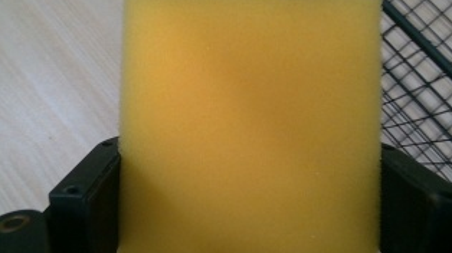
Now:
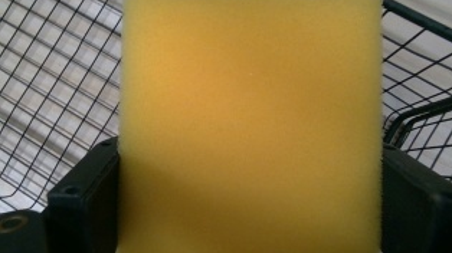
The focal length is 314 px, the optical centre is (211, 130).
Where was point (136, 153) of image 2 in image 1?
moved
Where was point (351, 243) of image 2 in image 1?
moved
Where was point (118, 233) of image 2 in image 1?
on the gripper
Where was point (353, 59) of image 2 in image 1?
moved
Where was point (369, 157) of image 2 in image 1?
moved
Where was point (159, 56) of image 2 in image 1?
moved
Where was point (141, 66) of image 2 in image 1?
moved
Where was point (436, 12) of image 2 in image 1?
out of view
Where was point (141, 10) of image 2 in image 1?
moved
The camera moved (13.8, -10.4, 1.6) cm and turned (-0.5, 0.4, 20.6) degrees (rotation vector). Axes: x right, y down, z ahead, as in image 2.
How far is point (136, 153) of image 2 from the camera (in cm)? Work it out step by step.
Match in image 1: it moved, so can't triangulate
Depth ≈ 7.6 cm
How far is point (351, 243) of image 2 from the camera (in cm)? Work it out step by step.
Match in image 1: it moved, so can't triangulate
Depth ≈ 7.5 cm
